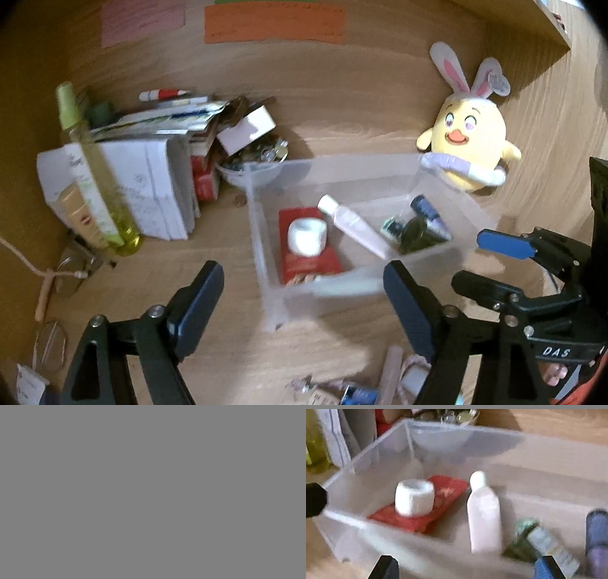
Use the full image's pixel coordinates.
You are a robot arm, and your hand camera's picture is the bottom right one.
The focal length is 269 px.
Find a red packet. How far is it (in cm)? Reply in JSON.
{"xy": [445, 497], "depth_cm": 28.9}
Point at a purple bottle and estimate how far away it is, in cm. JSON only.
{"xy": [598, 543], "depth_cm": 20.6}
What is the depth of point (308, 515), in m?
0.13
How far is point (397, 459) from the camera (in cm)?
30.5
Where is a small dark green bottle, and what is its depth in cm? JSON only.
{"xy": [534, 543], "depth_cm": 17.9}
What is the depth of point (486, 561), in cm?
14.8
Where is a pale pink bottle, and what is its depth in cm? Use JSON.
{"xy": [483, 514], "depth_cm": 25.8}
